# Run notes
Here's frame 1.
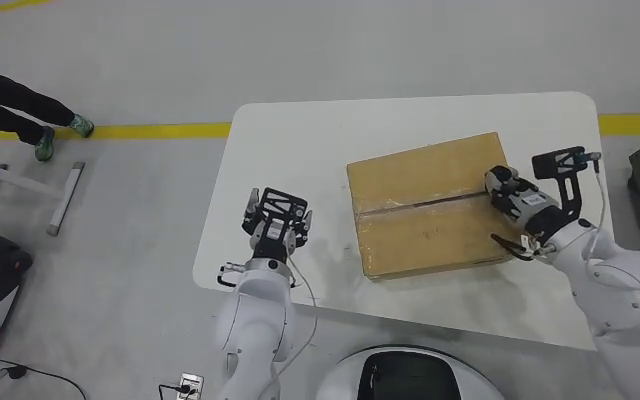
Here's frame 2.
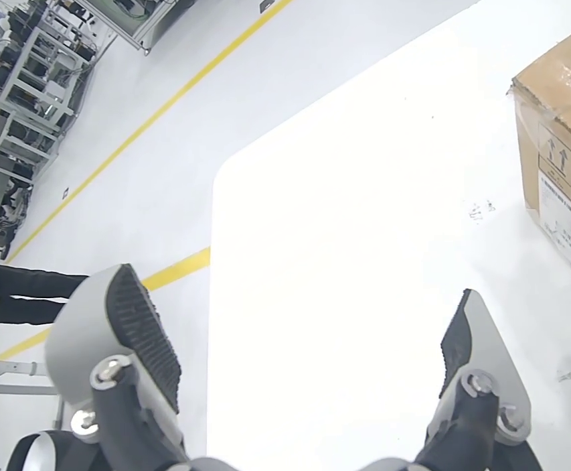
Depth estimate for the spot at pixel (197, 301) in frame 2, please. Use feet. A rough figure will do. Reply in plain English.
5 feet or so.

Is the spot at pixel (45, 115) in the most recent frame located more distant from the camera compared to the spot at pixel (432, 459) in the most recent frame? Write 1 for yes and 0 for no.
1

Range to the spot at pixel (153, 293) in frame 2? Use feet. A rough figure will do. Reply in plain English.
Close to 6 feet.

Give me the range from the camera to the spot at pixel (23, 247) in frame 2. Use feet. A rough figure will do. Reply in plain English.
It's about 12 feet away.

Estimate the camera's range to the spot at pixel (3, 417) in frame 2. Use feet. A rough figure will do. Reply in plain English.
That's 8 feet.

